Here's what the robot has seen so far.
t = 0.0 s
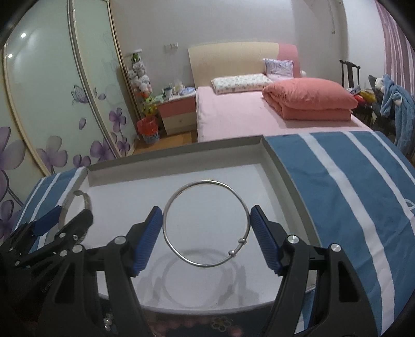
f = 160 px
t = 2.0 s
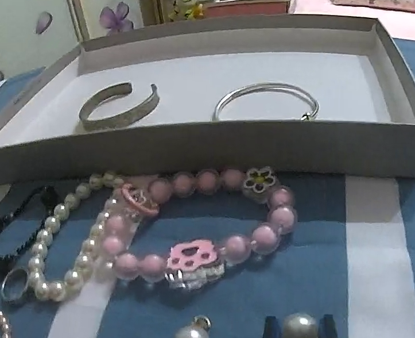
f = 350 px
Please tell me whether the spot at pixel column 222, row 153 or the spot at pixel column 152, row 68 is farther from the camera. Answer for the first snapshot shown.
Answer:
the spot at pixel column 152, row 68
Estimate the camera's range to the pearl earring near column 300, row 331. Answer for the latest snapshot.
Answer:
~11.0 centimetres
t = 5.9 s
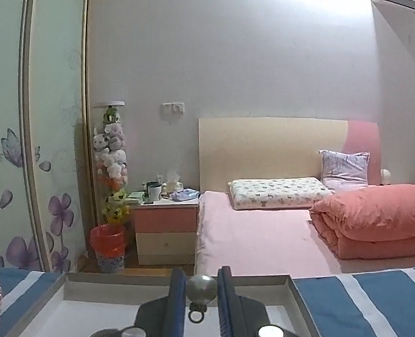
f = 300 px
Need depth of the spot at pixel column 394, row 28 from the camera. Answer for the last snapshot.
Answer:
~221.9 centimetres
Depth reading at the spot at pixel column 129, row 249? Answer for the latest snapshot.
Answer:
~218.5 centimetres
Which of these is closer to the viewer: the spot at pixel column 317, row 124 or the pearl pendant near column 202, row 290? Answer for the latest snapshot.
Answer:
the pearl pendant near column 202, row 290
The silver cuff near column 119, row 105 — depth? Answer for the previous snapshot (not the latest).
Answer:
~29.6 centimetres
